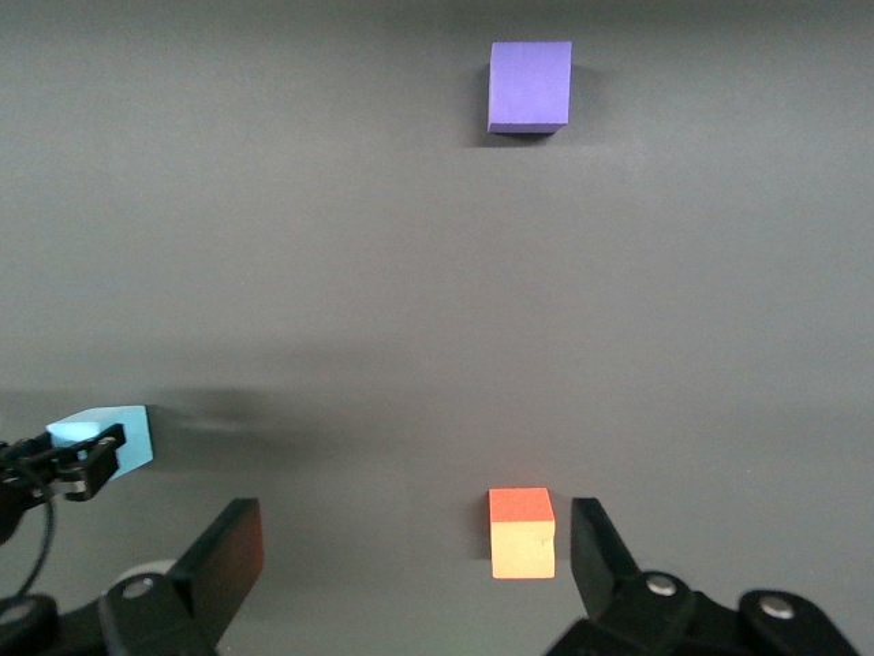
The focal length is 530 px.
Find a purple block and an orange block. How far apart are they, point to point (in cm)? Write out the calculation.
Purple block: at (529, 71), depth ≈ 41.3 cm
Orange block: at (520, 511), depth ≈ 51.9 cm
Gap in the image plane ≈ 38.2 cm
Depth gap = 51.9 − 41.3 = 10.6 cm
Distance = √(gap in the image plane² + depth gap²) = √(38.2² + 10.6²) = 39.6 cm
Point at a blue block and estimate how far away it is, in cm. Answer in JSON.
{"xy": [86, 424], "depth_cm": 49.3}
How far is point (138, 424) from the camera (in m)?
0.541
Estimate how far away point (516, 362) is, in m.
0.522
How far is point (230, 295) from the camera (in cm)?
52.3
